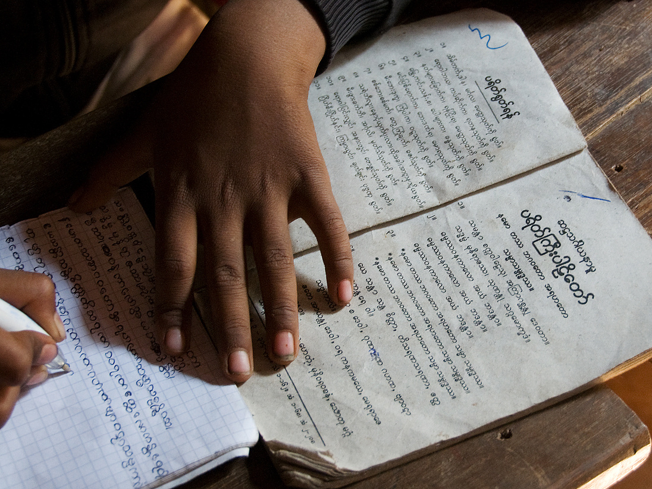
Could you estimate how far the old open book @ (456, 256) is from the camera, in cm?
36 centimetres.
